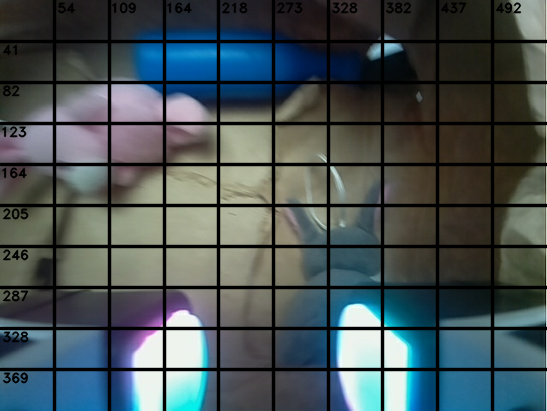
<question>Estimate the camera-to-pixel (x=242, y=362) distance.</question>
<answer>158 millimeters.</answer>
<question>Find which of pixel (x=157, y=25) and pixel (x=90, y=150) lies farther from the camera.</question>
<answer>Pixel (x=157, y=25).</answer>
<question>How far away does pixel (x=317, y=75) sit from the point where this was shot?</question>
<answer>164 millimeters.</answer>
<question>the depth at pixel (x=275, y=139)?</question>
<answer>175 millimeters.</answer>
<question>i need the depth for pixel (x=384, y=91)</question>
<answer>173 millimeters.</answer>
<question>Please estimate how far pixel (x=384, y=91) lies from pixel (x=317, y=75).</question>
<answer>45 millimeters.</answer>
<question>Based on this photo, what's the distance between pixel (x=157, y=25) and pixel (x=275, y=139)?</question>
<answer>103 millimeters.</answer>
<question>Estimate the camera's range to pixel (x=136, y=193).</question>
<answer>165 millimeters.</answer>
